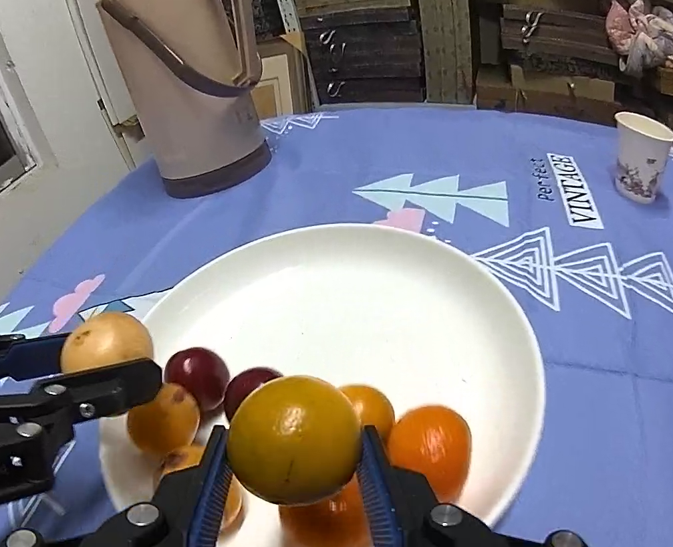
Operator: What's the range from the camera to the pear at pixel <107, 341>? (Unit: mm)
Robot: 144 mm.
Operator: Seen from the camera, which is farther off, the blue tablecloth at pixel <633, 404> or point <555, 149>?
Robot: Point <555, 149>, I'd say.
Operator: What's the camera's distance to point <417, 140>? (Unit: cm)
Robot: It's roughly 52.2 cm from the lens.
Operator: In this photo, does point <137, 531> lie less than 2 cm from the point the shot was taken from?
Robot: nope
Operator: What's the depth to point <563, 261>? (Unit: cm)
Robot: That's 30.4 cm.
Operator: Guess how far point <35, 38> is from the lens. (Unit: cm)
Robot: 97.7 cm or so.
